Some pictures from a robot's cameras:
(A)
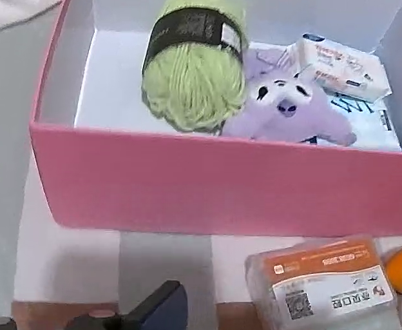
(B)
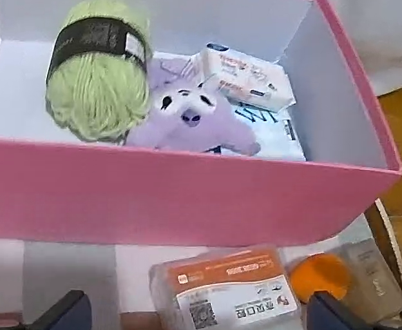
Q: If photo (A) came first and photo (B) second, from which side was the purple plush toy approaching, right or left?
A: right
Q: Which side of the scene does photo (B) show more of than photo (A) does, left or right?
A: right
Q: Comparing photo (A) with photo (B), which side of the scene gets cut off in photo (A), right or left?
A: right
